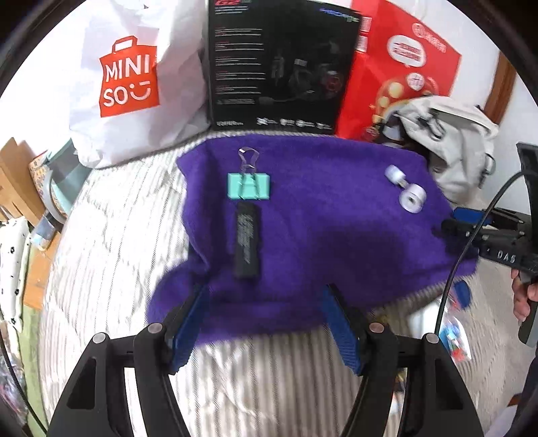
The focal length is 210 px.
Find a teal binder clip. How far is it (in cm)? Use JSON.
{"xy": [247, 185], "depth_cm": 21.4}
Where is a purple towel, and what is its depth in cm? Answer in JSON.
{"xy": [335, 222], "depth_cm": 21.1}
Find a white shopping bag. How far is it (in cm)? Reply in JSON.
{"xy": [139, 93], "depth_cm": 16.6}
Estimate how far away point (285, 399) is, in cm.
12.1
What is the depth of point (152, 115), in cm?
20.2
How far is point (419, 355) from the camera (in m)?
0.056
